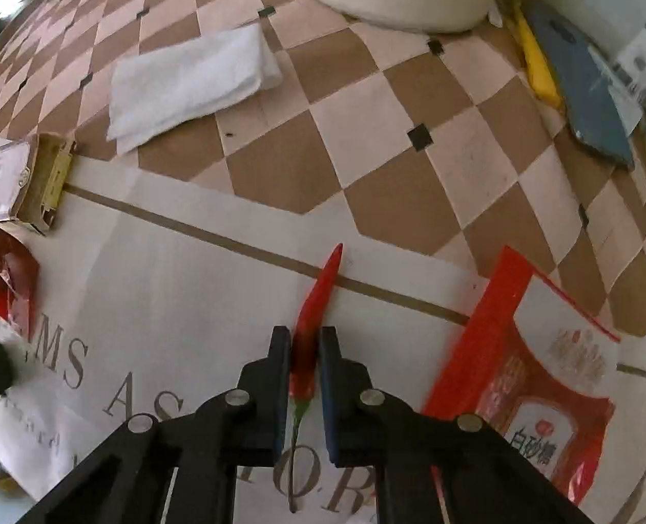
Which is the closer of the two, the surface at (471, 430) or the surface at (112, 172)? surface at (471, 430)
depth from camera for the surface at (415, 149)
(Unit: inches) Number only. 6.3
Of the surface at (354, 284) and the surface at (354, 435), which one is farther from the camera? surface at (354, 284)
